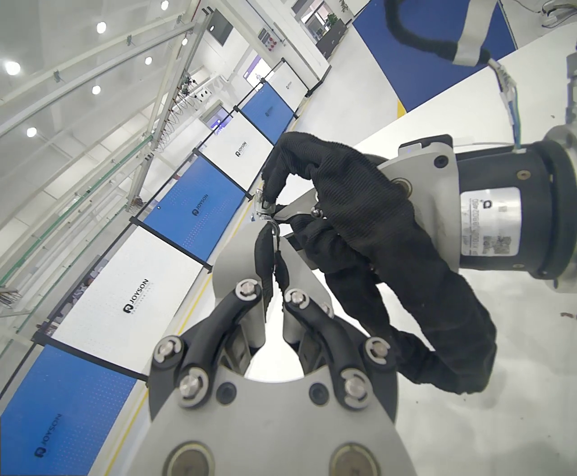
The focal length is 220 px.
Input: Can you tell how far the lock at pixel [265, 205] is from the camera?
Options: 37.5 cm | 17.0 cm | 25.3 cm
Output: 17.0 cm
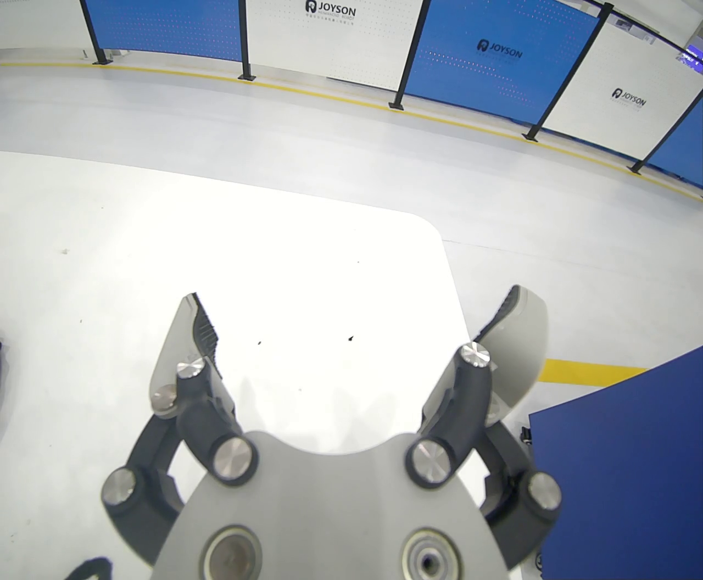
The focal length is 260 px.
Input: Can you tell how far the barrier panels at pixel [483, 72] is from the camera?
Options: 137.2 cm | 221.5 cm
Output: 221.5 cm
